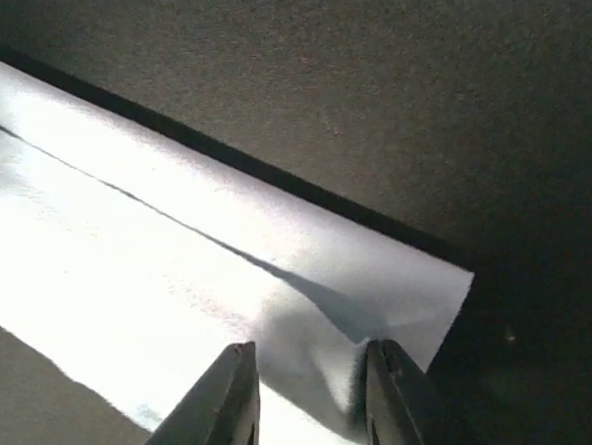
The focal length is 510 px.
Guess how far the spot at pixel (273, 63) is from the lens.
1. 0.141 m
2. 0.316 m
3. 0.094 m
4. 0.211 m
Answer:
3
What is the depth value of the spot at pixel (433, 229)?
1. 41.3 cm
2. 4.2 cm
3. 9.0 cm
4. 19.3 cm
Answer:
3
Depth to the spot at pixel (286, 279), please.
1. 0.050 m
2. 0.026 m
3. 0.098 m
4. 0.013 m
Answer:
3
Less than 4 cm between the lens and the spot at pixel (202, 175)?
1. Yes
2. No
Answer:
2
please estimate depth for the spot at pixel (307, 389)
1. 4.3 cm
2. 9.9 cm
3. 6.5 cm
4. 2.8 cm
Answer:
2
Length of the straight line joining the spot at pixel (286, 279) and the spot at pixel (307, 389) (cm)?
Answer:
2.1 cm
